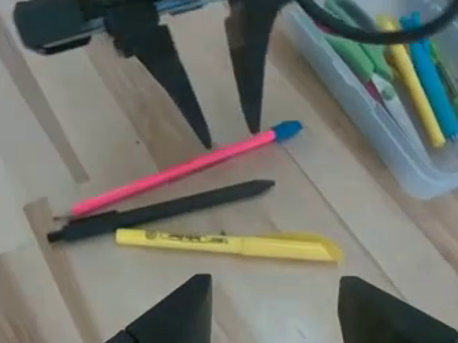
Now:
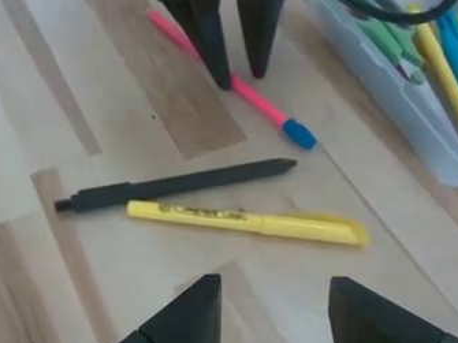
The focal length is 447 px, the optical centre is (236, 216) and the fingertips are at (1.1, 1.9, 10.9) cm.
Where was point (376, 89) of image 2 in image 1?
[348, 107]
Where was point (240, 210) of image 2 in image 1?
[222, 233]
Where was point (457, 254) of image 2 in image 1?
[424, 266]
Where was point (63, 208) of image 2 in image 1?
[55, 239]
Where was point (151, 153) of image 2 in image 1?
[135, 180]
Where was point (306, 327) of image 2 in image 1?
out of view
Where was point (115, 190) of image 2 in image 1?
[103, 219]
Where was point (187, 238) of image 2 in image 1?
[174, 262]
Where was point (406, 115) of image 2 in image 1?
[377, 133]
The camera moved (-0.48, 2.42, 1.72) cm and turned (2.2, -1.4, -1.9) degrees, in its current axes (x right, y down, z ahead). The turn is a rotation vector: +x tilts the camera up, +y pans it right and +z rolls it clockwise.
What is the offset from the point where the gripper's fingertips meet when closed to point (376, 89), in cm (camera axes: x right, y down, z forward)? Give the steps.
Same point in image 1: (348, 107)
Lens distortion: small
With the camera's turn undone = (348, 107) rotated by (-2.2, 1.4, 1.9) degrees = (362, 128)
Disparity in y = 128 - 89 = 39 px
Pixels from centre = 128 - 216 = -88 px
Depth = (focal length * move down - pixels from centre * move ahead) / disparity = (447 * 2.42 - (-88) * 1.72) / 39 = (1081.74 - (-151.36)) / 39 = 1233.1 / 39 = 31.6 cm
Right of the camera = (x - centre x) * depth / focal length = (376 - 236) * 31.6 / 447 = 9.9 cm
Down from the camera = (y - centre y) * depth / focal length = (89 - 216) * 31.6 / 447 = -9.0 cm
Offset = (right, down, depth) - fingertips = (9.9, -9.0, 31.6) - (1.1, 1.9, 10.9) = (8.8, -10.9, 20.7) cm
Is that point where the fingertips would close? no
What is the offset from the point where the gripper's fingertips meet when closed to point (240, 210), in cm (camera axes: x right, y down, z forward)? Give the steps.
Same point in image 1: (222, 233)
Lens distortion: small
With the camera's turn undone = (222, 233) rotated by (-2.2, 1.4, 1.9) degrees = (232, 250)
Disparity in y = 250 - 210 = 40 px
Pixels from centre = 250 - 216 = 34 px
Depth = (focal length * move down - pixels from centre * move ahead) / disparity = (447 * 2.42 - 34 * 1.72) / 40 = (1081.74 - 58.48) / 40 = 1023.26 / 40 = 25.6 cm
Right of the camera = (x - centre x) * depth / focal length = (240 - 236) * 25.6 / 447 = 0.2 cm
Down from the camera = (y - centre y) * depth / focal length = (210 - 216) * 25.6 / 447 = -0.3 cm
Offset = (right, down, depth) - fingertips = (0.2, -0.3, 25.6) - (1.1, 1.9, 10.9) = (-0.9, -2.2, 14.7) cm
Is that point where the fingertips would close? no
